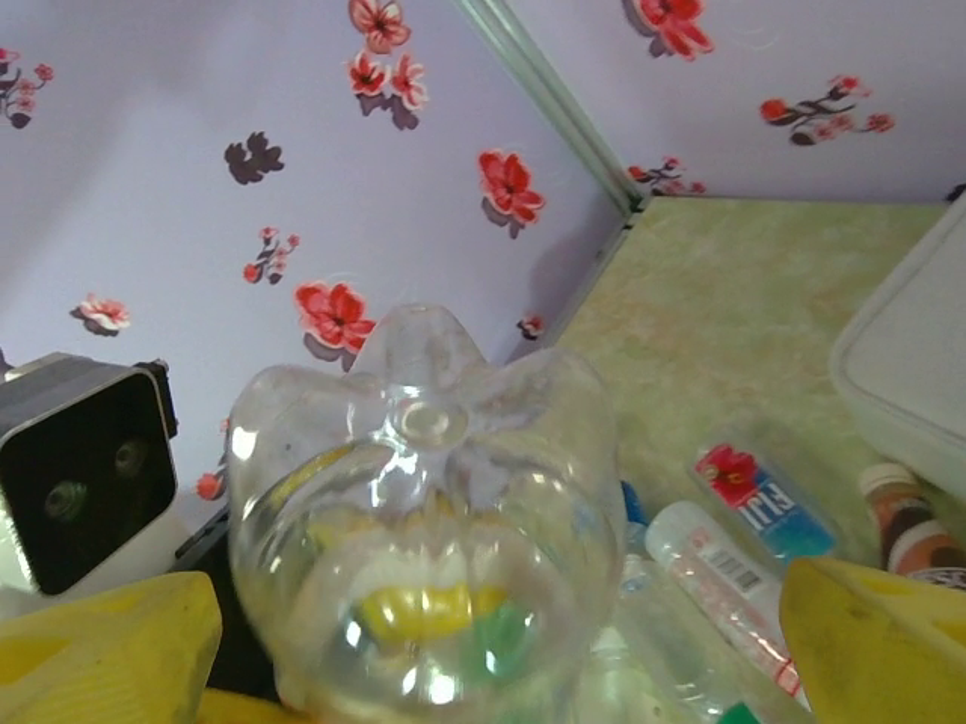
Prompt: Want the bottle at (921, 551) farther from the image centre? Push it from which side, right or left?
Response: left

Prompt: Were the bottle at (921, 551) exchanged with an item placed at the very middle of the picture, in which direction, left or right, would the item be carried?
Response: right

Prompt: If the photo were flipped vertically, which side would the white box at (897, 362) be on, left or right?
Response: right

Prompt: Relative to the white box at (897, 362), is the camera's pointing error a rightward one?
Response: no

